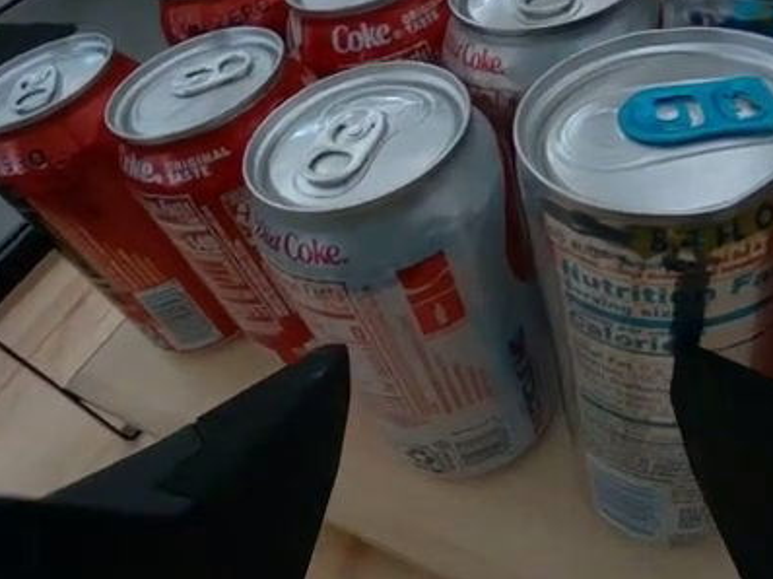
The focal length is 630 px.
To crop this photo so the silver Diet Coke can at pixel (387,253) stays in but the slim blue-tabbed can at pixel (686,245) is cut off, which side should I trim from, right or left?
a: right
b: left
a
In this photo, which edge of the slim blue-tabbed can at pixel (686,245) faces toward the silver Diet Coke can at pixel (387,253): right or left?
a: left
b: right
a
